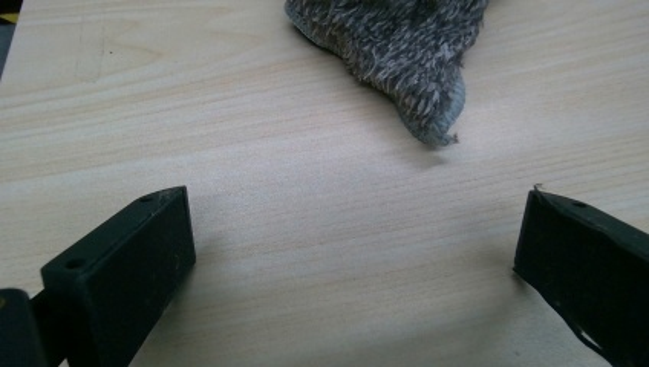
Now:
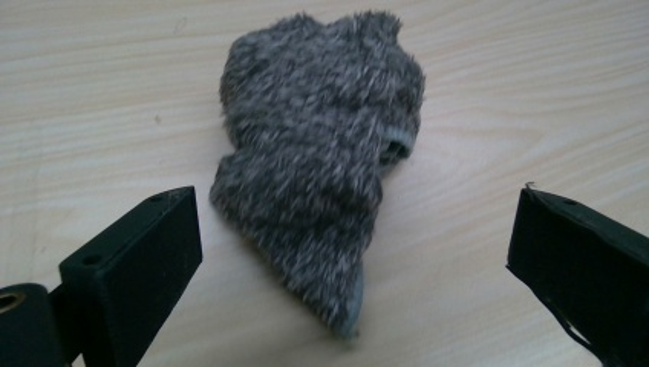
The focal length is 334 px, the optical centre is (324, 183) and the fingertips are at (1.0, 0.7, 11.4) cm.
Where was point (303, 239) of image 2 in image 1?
[396, 30]
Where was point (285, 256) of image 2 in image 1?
[374, 45]
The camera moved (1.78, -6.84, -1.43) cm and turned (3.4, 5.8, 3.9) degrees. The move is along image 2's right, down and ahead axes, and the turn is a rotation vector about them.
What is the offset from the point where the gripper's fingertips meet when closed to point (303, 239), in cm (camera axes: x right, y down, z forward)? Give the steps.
Same point in image 1: (396, 30)
Lens distortion: small
With the camera's turn undone = (396, 30) rotated by (-3.4, -5.8, -3.9) degrees = (351, 52)
Disparity in y = 52 - 239 = -187 px
Pixels from centre = 52 - 183 = -131 px
Depth = (focal length * move down - pixels from centre * move ahead) / disparity = (334 * (-6.84) - (-131) * (-1.43)) / (-187) = (-2284.56 - 187.33) / (-187) = -2471.89 / (-187) = 13.2 cm
Right of the camera = (x - centre x) * depth / focal length = (303 - 324) * 13.2 / 334 = -0.8 cm
Down from the camera = (y - centre y) * depth / focal length = (239 - 183) * 13.2 / 334 = 2.2 cm
From the fingertips = (right, down, depth) - fingertips = (-0.8, 2.2, 13.2) - (1.0, 0.7, 11.4) = (-1.8, 1.5, 1.8) cm
Between the fingers? no
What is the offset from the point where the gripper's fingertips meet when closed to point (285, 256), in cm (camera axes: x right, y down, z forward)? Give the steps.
Same point in image 1: (374, 45)
Lens distortion: small
With the camera's turn undone = (374, 45) rotated by (-3.4, -5.8, -3.9) degrees = (331, 67)
Disparity in y = 67 - 256 = -189 px
Pixels from centre = 67 - 183 = -116 px
Depth = (focal length * move down - pixels from centre * move ahead) / disparity = (334 * (-6.84) - (-116) * (-1.43)) / (-189) = (-2284.56 - 165.88) / (-189) = -2450.44 / (-189) = 13.0 cm
Right of the camera = (x - centre x) * depth / focal length = (285 - 324) * 13.0 / 334 = -1.5 cm
Down from the camera = (y - centre y) * depth / focal length = (256 - 183) * 13.0 / 334 = 2.8 cm
From the fingertips = (right, down, depth) - fingertips = (-1.5, 2.8, 13.0) - (1.0, 0.7, 11.4) = (-2.5, 2.1, 1.6) cm
Between the fingers? no
